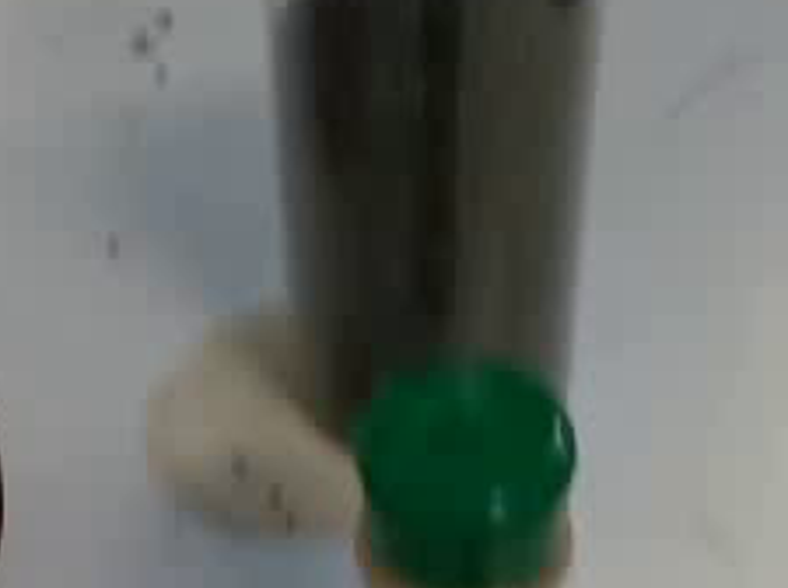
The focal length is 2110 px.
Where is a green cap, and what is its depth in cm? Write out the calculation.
Location: (467, 453)
Endpoints: (366, 492), (577, 461)
Span in the image = sqrt((577 - 366)^2 + (492 - 461)^2) = 213 px
True span ≈ 3.5 cm
Depth = focal length * true span / span in the image = 2110 * 3.5 / 213 = 34.7 cm
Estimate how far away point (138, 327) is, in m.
0.50
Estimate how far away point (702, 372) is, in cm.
47.9
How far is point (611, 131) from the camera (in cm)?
52.9
